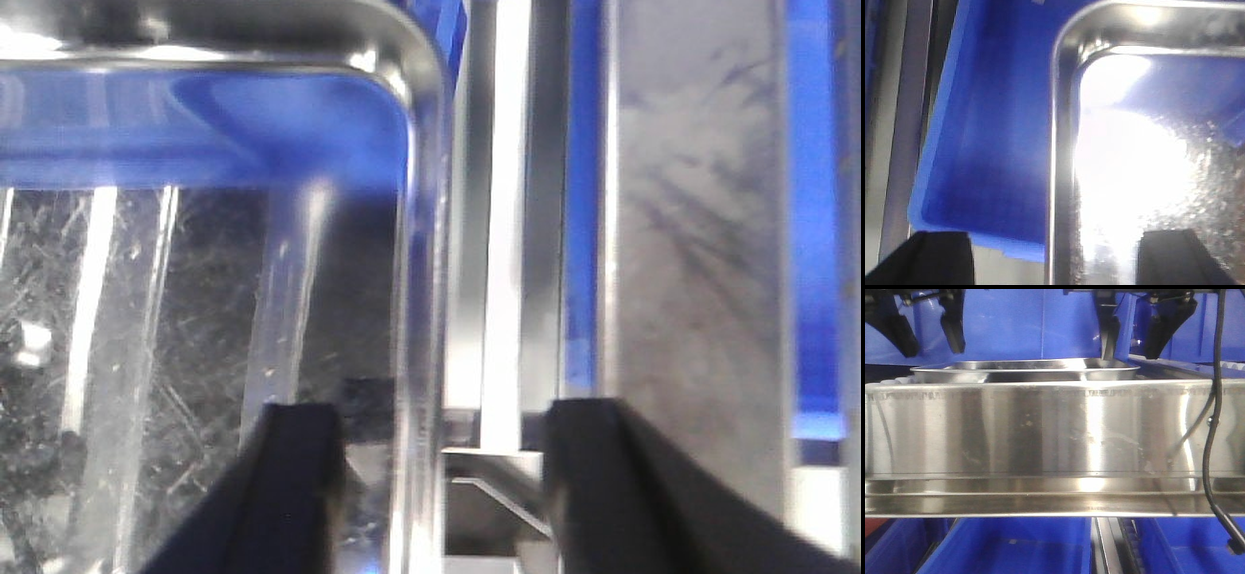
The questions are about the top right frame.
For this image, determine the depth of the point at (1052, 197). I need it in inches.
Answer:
about 6.2 inches
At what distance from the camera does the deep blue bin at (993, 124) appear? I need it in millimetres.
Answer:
about 708 millimetres
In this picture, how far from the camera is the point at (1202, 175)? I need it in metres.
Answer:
about 0.191 metres
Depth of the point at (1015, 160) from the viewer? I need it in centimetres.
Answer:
about 68.4 centimetres
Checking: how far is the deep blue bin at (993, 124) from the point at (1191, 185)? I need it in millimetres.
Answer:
about 540 millimetres
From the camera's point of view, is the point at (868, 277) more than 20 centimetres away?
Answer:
nope
